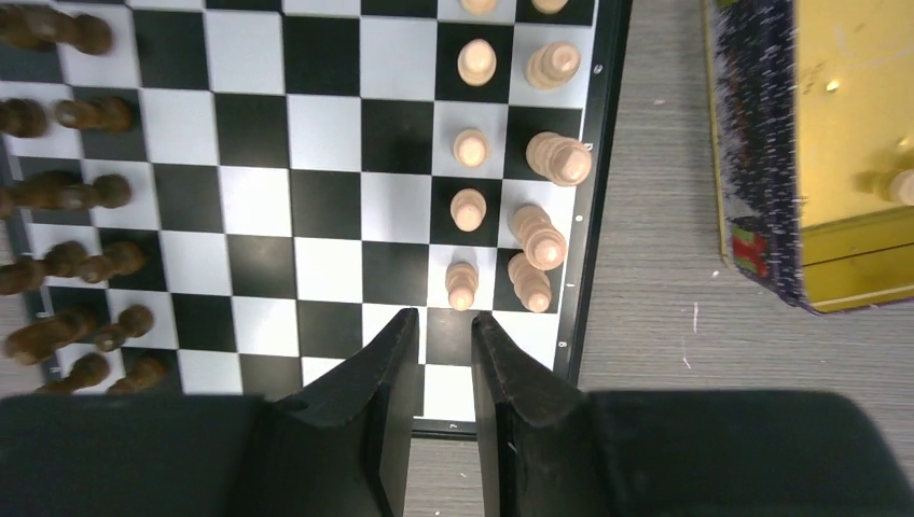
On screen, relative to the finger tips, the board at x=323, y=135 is higher.
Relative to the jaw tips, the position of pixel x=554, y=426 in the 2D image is lower.
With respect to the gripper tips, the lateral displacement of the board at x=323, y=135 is 2.1 inches left.
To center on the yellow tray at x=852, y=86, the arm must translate right.
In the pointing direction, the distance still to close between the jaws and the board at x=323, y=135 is 3.6 inches.
